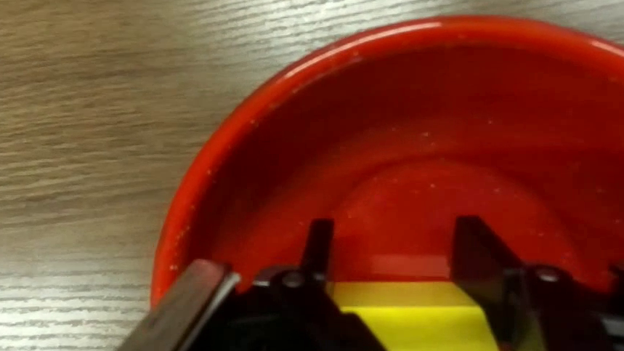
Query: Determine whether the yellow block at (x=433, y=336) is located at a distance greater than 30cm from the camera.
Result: no
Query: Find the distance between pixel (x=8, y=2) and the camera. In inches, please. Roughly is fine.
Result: 9in
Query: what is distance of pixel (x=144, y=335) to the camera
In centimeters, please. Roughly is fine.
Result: 10cm
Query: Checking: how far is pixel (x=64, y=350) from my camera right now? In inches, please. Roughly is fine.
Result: 9in
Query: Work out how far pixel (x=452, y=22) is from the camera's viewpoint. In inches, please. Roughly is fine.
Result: 5in
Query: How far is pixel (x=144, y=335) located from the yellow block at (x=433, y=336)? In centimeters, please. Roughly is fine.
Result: 7cm
